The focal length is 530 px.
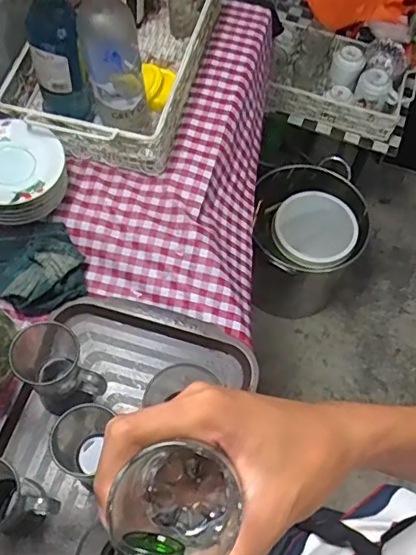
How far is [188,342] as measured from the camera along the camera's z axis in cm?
75.0

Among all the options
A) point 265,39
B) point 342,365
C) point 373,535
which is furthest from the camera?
point 342,365

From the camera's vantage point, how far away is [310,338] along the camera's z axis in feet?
5.179

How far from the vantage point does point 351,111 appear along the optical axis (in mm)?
1352

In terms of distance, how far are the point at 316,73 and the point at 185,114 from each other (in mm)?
621

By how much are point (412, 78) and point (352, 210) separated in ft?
1.245

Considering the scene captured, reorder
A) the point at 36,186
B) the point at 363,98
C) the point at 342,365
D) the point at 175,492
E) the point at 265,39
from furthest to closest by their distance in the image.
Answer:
the point at 342,365 > the point at 363,98 > the point at 265,39 > the point at 36,186 > the point at 175,492

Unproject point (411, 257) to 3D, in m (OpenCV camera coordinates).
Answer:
(0.660, -0.064, 1.722)

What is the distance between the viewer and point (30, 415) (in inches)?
28.09

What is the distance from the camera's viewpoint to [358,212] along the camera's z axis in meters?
1.389

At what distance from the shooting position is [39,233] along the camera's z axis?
79.9 centimetres

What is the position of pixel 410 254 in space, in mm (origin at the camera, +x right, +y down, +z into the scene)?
(660, -73, 1727)

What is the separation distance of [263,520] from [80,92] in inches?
29.71

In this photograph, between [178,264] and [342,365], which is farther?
[342,365]

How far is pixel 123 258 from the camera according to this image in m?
0.799

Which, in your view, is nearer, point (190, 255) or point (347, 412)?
point (347, 412)

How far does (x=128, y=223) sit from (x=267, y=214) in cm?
77.8

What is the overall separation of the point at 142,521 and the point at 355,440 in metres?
0.115

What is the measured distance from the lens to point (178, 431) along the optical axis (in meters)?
0.241

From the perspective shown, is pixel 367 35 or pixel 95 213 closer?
pixel 95 213

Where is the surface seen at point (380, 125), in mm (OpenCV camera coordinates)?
(435, -382, 1354)

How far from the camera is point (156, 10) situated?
3.414 ft

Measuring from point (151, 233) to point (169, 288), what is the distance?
0.089m
